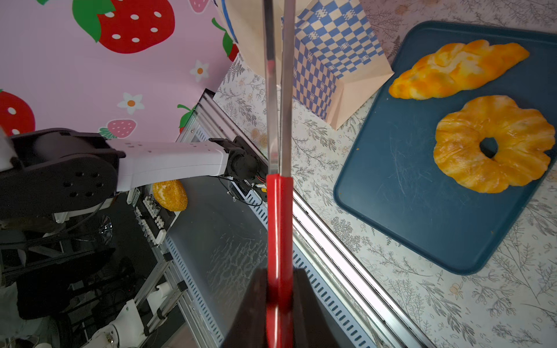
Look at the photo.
**Question:** Give the depth of the spot at <494, 335> relative to the camera. (in mm) Answer in a sentence.
**Answer:** The distance between the lens and the spot at <494, 335> is 326 millimetres.

**Question:** How much is the distance from the spot at <251, 317> to the spot at <493, 148>, in mm? Answer in a sentence.
**Answer:** The spot at <251, 317> and the spot at <493, 148> are 470 millimetres apart.

**Question:** closest to cam between the spot at <137, 337> and the spot at <499, 261>? Answer in a sentence.
**Answer:** Between the spot at <137, 337> and the spot at <499, 261>, the one closer to the camera is the spot at <499, 261>.

**Question:** does the spot at <493, 148> sit further than 140 millimetres away from the lens
Return a boolean.
**Answer:** True

